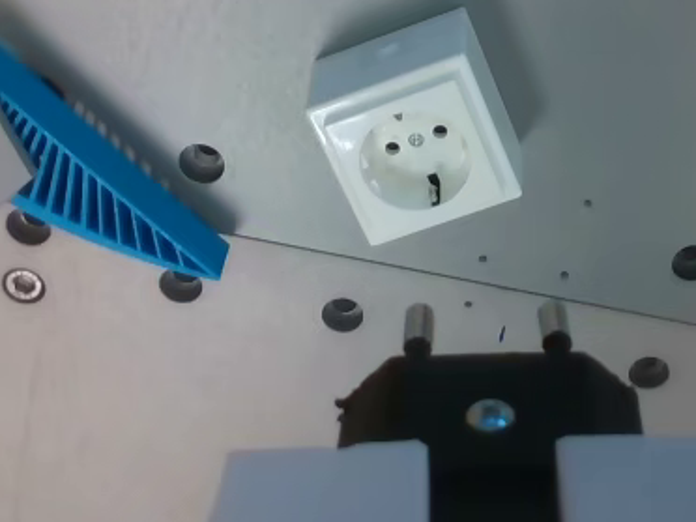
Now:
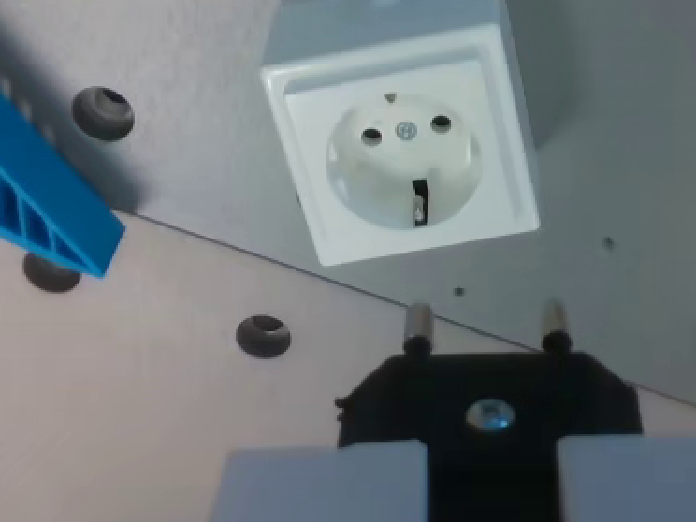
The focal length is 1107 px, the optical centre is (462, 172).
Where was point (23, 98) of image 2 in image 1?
[144, 160]
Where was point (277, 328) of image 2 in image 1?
[352, 308]
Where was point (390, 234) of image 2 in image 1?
[415, 214]
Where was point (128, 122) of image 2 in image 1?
[220, 167]
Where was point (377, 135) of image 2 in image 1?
[396, 146]
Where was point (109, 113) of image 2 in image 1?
[205, 162]
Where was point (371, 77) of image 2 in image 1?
[383, 104]
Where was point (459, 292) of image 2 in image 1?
[483, 259]
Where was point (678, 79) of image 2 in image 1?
[614, 72]
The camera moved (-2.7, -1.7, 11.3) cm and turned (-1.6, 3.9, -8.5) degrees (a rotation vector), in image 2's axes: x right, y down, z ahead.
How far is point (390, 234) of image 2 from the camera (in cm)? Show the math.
In image 1: (415, 214)
Lens distortion: small
Without the rotation = (415, 214) rotated by (1.6, -3.9, 8.5) degrees = (336, 170)
Disparity in y = 170 - 234 = -64 px
Pixels from centre = 170 - 172 = -2 px
Depth = (focal length * move down - pixels from centre * move ahead) / disparity = (1107 * (-1.7) - (-2) * 11.3) / (-64) = (-1881.9 - (-22.6)) / (-64) = -1859.3 / (-64) = 29.1 cm
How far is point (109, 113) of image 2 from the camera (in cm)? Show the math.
In image 1: (205, 162)
Lens distortion: small
Without the rotation = (205, 162) rotated by (1.6, -3.9, 8.5) degrees = (131, 86)
Disparity in y = 86 - 113 = -27 px
Pixels from centre = 86 - 172 = -86 px
Depth = (focal length * move down - pixels from centre * move ahead) / disparity = (1107 * (-1.7) - (-86) * 11.3) / (-27) = (-1881.9 - (-971.8)) / (-27) = -910.1 / (-27) = 33.7 cm
